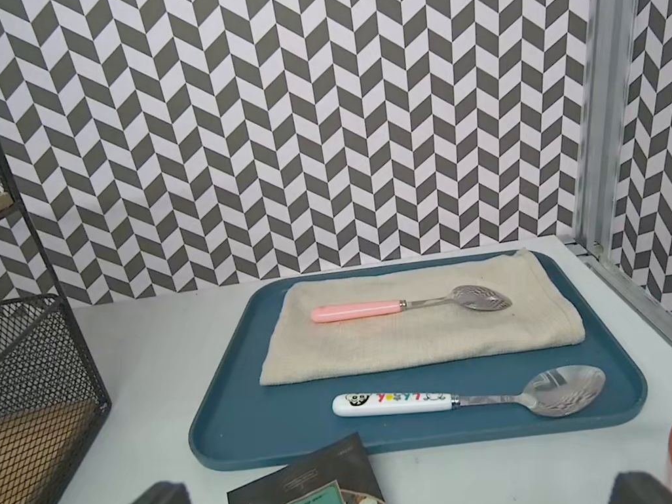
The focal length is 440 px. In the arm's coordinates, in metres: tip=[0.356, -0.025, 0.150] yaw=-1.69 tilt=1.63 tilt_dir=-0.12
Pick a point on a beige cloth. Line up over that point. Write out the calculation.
Beige cloth: pixel (441, 333)
Going straight down, the gripper lands: below the picture
Offset right in the picture ≈ 0.048 m
Offset up in the picture ≈ 0.248 m
Picture right, in the arm's axes = (cos(yaw), sin(yaw)) = (cos(-1.69), sin(-1.69)) = (-0.119, -0.993)
Picture up, in the arm's axes = (-sin(yaw), cos(yaw)) = (0.993, -0.119)
Move = offset right × picture right + offset up × picture up = 0.048 × (-0.119, -0.993) + 0.248 × (0.993, -0.119) = (0.241, -0.077) m
Goal = tip + move = (0.356, -0.025) + (0.241, -0.077) = (0.597, -0.102) m
Distance to move = √(0.241² + (-0.077)²) = 0.253 m
Lined up before the move (within 0.02 m)? 0.253 ≥ 0.02, so no
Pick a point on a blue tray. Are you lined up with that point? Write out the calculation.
Blue tray: pixel (258, 426)
Going straight down, the gripper lands: below the picture
Offset right in the picture ≈ -0.098 m
Offset up in the picture ≈ 0.177 m
Picture right, in the arm's axes = (cos(yaw), sin(yaw)) = (cos(-1.69), sin(-1.69)) = (-0.119, -0.993)
Picture up, in the arm's axes = (-sin(yaw), cos(yaw)) = (0.993, -0.119)
Move = offset right × picture right + offset up × picture up = -0.098 × (-0.119, -0.993) + 0.177 × (0.993, -0.119) = (0.187, 0.076) m
Goal = tip + move = (0.356, -0.025) + (0.187, 0.076) = (0.543, 0.051) m
Distance to move = √(0.187² + 0.076²) = 0.202 m
Lined up (within 0.02 m)? 0.202 ≥ 0.02, so no
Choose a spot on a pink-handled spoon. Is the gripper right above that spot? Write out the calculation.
Pink-handled spoon: pixel (477, 297)
Going straight down, the gripper lands: below the picture
Offset right in the picture ≈ 0.089 m
Offset up in the picture ≈ 0.294 m
Picture right, in the arm's axes = (cos(yaw), sin(yaw)) = (cos(-1.69), sin(-1.69)) = (-0.119, -0.993)
Picture up, in the arm's axes = (-sin(yaw), cos(yaw)) = (0.993, -0.119)
Move = offset right × picture right + offset up × picture up = 0.089 × (-0.119, -0.993) + 0.294 × (0.993, -0.119) = (0.281, -0.123) m
Goal = tip + move = (0.356, -0.025) + (0.281, -0.123) = (0.637, -0.148) m
Distance to move = √(0.281² + (-0.123)²) = 0.307 m
Lined up (within 0.02 m)? 0.307 ≥ 0.02, so no
